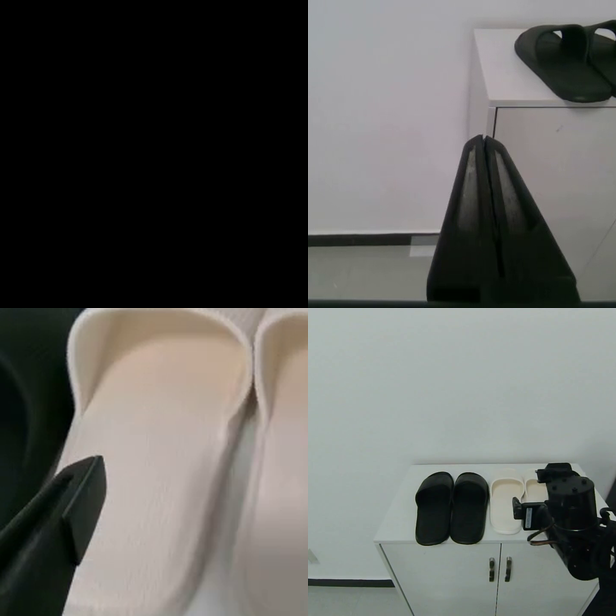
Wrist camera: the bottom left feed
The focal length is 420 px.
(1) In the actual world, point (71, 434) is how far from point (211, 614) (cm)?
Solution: My estimate is 12.4 centimeters.
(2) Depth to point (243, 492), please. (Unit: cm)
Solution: Somewhere near 23.5 centimeters.
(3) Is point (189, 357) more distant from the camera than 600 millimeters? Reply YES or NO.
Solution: NO
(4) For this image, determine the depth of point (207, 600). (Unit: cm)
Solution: Looks like 20.8 centimeters.
